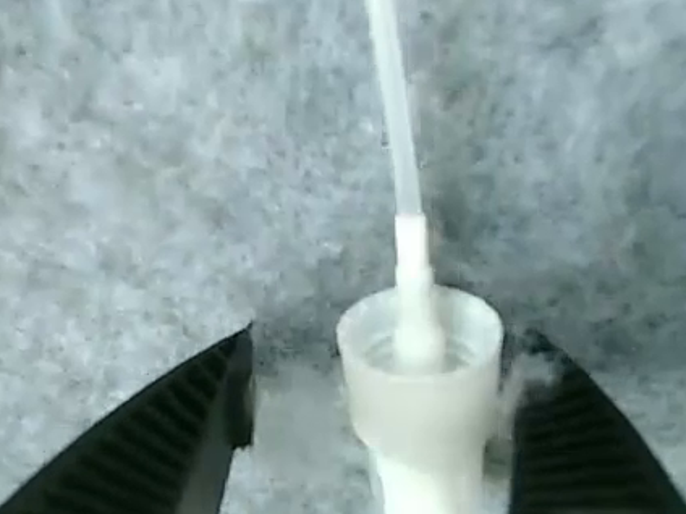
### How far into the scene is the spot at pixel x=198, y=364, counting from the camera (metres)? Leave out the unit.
0.114

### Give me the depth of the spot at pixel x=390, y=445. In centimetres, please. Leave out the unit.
10.5

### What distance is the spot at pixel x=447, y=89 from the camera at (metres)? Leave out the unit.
0.105

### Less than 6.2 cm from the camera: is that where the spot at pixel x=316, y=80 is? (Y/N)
N.

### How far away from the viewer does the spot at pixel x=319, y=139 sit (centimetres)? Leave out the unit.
10.8

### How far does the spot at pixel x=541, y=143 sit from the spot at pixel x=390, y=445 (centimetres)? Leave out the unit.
4.8

